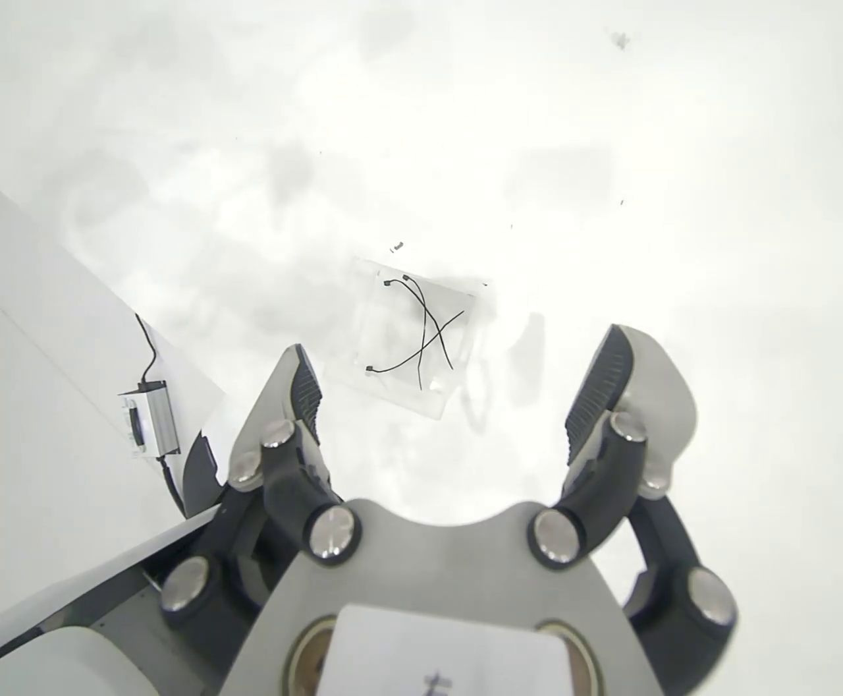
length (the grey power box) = 27.1 centimeters
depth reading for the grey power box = 105.9 centimeters
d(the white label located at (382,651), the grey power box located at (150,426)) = 150.0 centimeters
